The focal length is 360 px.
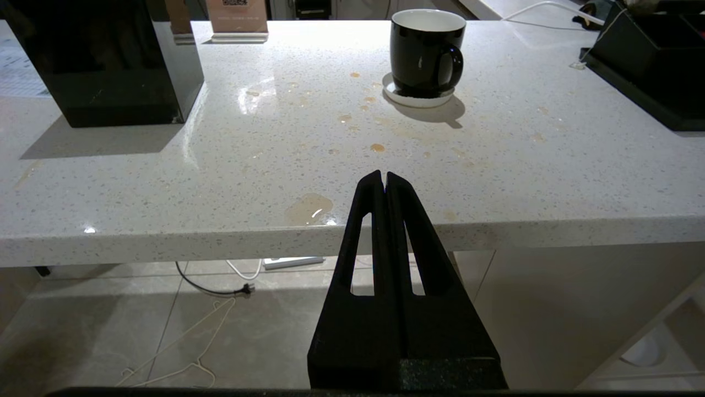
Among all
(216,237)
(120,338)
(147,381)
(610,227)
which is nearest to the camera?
(216,237)

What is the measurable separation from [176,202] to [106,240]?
64 millimetres

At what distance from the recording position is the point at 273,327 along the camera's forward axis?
3.812 ft

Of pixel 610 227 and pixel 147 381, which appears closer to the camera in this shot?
pixel 610 227

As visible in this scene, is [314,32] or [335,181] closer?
[335,181]

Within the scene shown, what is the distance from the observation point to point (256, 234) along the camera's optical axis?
31.4 cm

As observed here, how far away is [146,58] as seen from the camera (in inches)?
14.87

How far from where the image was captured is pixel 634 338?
53.5 centimetres

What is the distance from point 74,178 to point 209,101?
0.190m

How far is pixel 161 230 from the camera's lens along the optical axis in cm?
31.0

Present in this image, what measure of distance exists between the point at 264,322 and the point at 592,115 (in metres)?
1.052

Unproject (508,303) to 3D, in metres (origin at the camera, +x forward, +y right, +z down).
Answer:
(0.893, 0.386, 0.243)

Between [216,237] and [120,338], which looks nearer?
[216,237]

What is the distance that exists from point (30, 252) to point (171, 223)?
0.122m

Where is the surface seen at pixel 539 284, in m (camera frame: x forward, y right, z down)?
(0.756, 0.392, 0.165)

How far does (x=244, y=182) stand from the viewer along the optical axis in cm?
36.0

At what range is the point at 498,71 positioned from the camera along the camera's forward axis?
0.574 metres

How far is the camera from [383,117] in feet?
1.507

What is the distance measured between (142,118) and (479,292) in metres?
0.946

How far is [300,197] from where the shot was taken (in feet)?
1.132

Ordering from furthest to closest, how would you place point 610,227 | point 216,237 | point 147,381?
1. point 147,381
2. point 610,227
3. point 216,237

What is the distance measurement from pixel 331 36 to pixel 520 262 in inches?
24.96

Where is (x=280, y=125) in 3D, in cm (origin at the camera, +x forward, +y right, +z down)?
(44.0, -9.0, -9.8)
